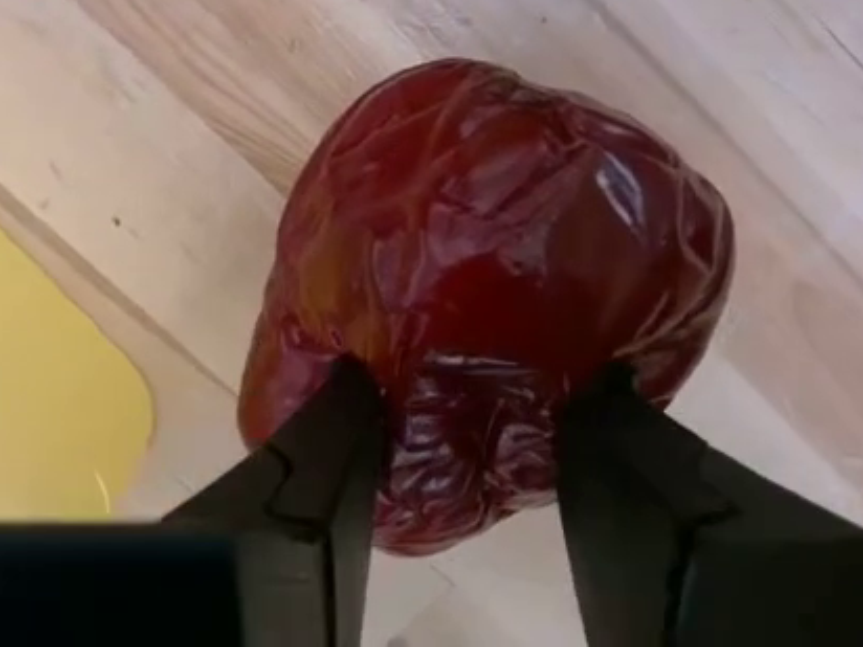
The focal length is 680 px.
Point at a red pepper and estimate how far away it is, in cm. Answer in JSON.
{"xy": [505, 252], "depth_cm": 8.8}
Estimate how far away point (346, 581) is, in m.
0.07
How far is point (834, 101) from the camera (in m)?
0.14
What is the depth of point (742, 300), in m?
0.15
